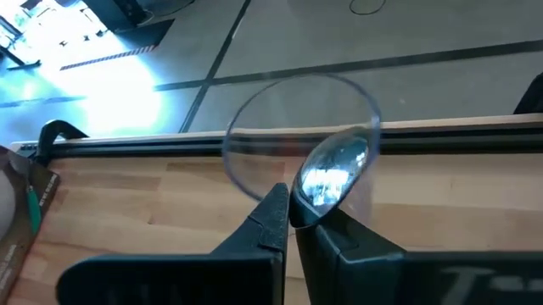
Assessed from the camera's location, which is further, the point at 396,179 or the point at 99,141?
the point at 99,141

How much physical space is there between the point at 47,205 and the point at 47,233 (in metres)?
0.049

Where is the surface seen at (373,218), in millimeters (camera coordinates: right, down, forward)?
(95, 60, 252)

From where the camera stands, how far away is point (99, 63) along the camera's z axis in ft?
9.599

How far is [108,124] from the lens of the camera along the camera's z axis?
2160 millimetres

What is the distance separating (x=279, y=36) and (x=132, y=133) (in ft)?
4.221

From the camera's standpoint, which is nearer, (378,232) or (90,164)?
(378,232)

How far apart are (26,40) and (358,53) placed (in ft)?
16.073

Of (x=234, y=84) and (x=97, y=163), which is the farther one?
(x=234, y=84)

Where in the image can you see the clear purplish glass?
(302, 127)

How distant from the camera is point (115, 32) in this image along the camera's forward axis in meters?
3.296

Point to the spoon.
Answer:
(333, 176)

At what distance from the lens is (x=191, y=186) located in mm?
351

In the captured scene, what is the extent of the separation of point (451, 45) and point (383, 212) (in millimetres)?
1584

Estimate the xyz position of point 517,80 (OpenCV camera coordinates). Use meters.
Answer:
(1.097, -0.319, 1.205)

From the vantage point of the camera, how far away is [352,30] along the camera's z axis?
1779 mm

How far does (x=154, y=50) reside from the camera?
8.634ft

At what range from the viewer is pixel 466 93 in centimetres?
125.4

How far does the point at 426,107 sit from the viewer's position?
50.62 inches
